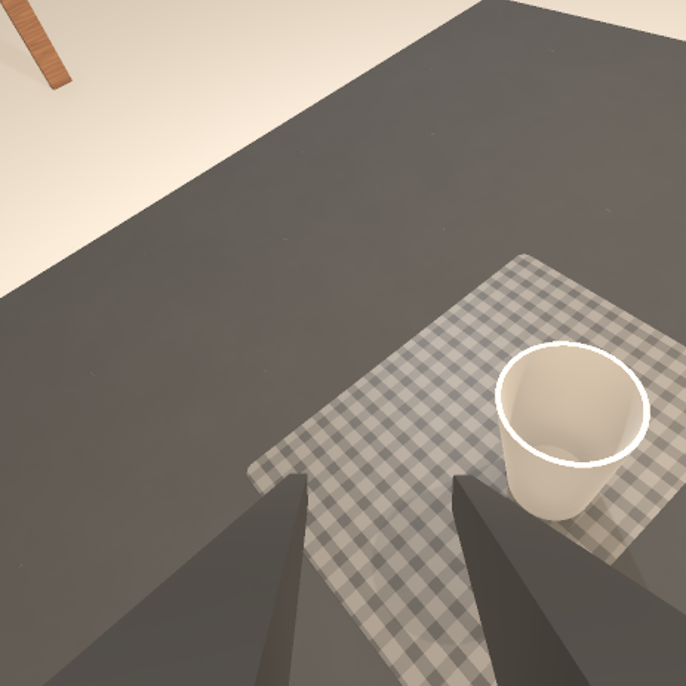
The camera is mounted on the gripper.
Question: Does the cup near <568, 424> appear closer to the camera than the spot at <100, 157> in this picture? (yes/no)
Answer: Yes.

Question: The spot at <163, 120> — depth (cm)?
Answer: 231.2 cm.

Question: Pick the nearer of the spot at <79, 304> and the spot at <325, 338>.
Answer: The spot at <325, 338>.

